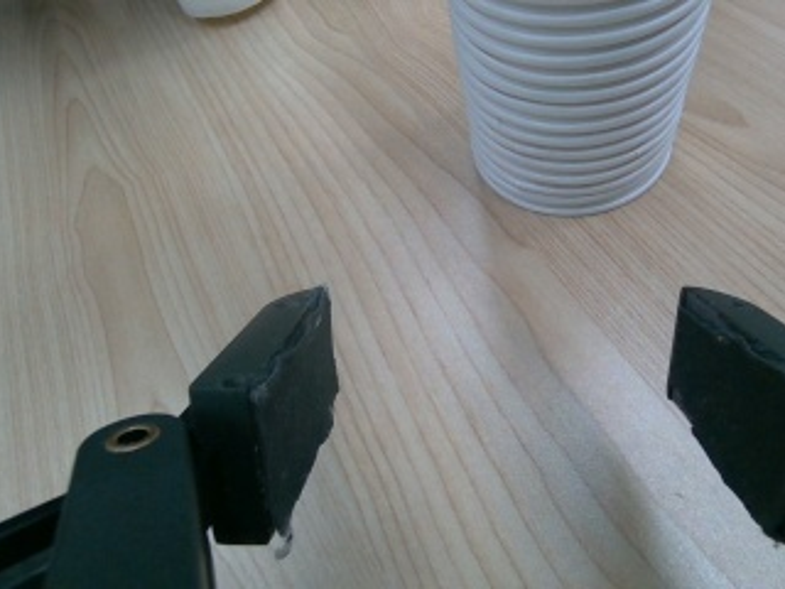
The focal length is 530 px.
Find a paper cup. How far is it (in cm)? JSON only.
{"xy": [575, 67], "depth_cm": 13.4}
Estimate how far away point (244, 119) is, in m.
0.232
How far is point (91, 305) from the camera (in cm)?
19.1
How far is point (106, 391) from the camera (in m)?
0.171
